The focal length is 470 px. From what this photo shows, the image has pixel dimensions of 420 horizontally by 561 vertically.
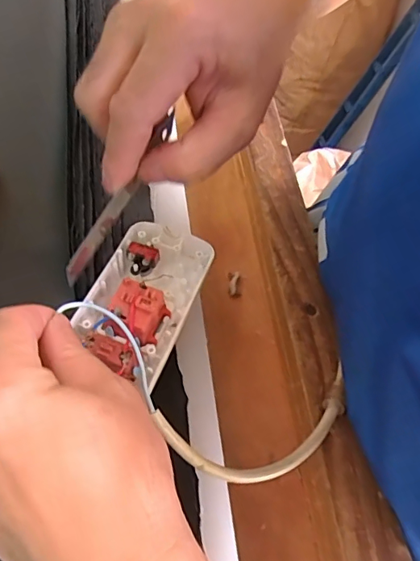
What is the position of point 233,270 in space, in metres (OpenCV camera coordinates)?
(0.017, -0.009, 0.388)

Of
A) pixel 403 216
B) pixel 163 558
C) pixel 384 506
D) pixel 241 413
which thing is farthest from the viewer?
pixel 241 413

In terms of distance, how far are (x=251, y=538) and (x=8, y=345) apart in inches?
8.20

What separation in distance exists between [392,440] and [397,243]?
0.338ft

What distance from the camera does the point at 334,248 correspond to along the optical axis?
319 millimetres

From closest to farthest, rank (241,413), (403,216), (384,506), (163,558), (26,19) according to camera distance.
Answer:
(163,558) → (403,216) → (384,506) → (241,413) → (26,19)

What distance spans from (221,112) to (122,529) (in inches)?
6.96

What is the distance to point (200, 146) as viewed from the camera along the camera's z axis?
0.22m

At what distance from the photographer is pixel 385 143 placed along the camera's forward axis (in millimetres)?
259

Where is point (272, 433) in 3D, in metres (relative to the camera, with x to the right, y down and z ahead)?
(0.042, 0.106, 0.337)

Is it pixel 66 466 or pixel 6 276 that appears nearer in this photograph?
pixel 66 466

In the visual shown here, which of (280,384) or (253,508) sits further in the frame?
(280,384)

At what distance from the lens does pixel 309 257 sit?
36.3 centimetres

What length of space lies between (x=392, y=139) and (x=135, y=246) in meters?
0.15

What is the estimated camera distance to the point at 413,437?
0.24 meters

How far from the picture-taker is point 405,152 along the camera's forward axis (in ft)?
0.80

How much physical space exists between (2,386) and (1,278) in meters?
0.15

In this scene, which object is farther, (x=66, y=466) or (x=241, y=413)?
(x=241, y=413)

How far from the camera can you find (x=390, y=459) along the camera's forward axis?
263mm

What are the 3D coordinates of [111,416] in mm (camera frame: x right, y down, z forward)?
(-35, 48, 165)

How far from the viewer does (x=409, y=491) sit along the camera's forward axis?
25.7 centimetres

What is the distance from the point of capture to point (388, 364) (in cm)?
25.9
